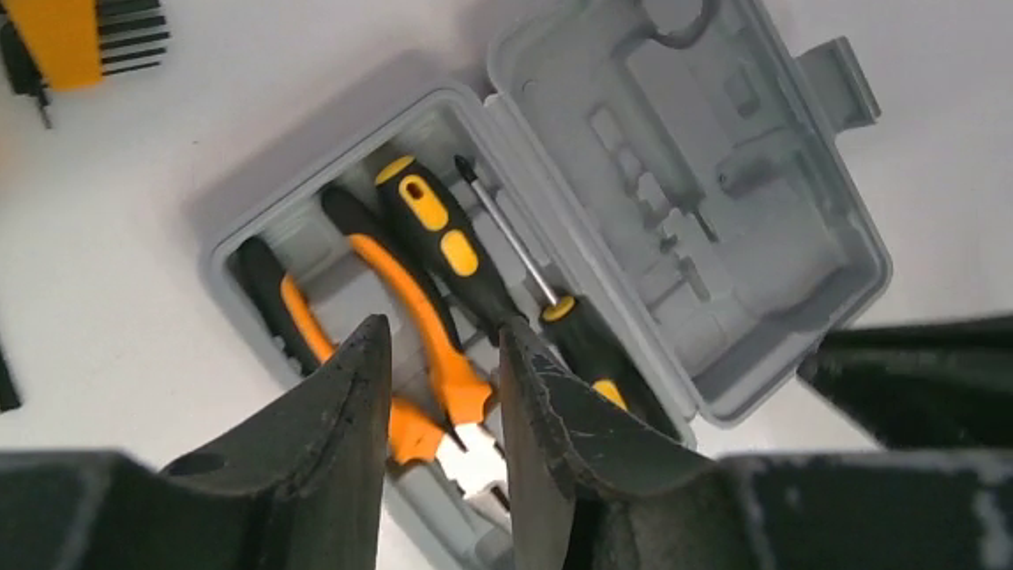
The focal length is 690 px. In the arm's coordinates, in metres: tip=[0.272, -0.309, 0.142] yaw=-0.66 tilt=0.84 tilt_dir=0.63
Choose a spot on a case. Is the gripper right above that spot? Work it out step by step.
Case: pixel (650, 140)
Going straight down, the gripper lands at: (359, 276)
Error right in the picture ≈ 0.128 m
Error up in the picture ≈ 0.052 m
Picture right, in the arm's axes = (cos(yaw), sin(yaw)) = (cos(-0.66), sin(-0.66)) = (0.790, -0.613)
Picture up, in the arm's axes = (-sin(yaw), cos(yaw)) = (0.613, 0.790)
Move = error right × picture right + error up × picture up = 0.128 × (0.790, -0.613) + 0.052 × (0.613, 0.790) = (0.133, -0.037) m
New position = tip + move = (0.272, -0.309) + (0.133, -0.037) = (0.405, -0.346) m
Distance to move = √(0.133² + (-0.037)²) = 0.138 m
Lined up (within 0.02 m)? 0.138 ≥ 0.02, so no
